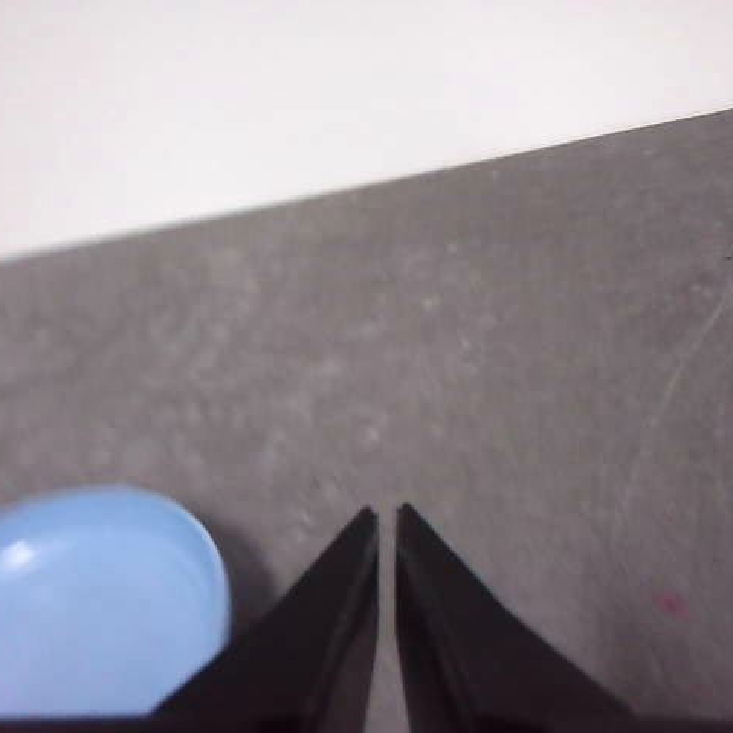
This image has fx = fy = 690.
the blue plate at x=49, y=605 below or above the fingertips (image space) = below
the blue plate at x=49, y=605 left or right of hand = left
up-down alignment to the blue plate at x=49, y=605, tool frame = down by 14 centimeters
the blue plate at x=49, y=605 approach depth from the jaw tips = 14 centimeters
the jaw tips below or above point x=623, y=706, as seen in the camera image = above
